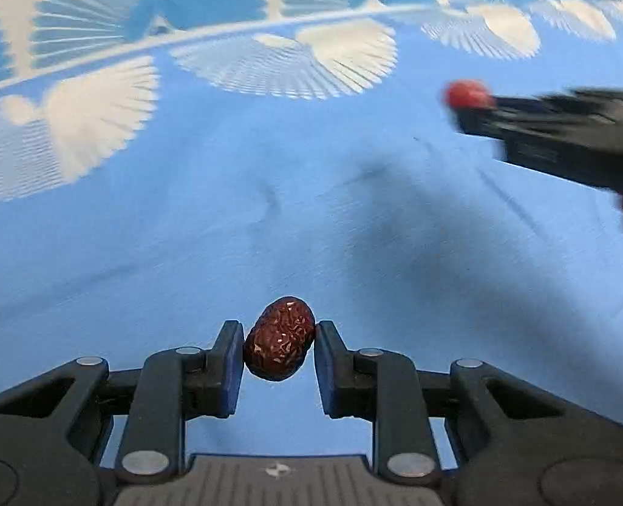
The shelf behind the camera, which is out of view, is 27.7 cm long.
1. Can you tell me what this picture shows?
A dark gripper holds a wrinkled reddish-brown dried fruit between its two jaws above a blue cover with pale shell-like patterns, while another dark device with a red tip appears at the upper right.
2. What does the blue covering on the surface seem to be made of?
Fabric, or something cloth-like
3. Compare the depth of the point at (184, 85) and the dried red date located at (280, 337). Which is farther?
point at (184, 85)
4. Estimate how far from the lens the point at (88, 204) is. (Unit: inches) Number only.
13.1
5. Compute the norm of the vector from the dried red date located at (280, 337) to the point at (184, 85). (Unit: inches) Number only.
14.5
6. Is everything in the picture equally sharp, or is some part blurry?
The upper right is blurry
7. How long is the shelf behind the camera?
27.7 cm
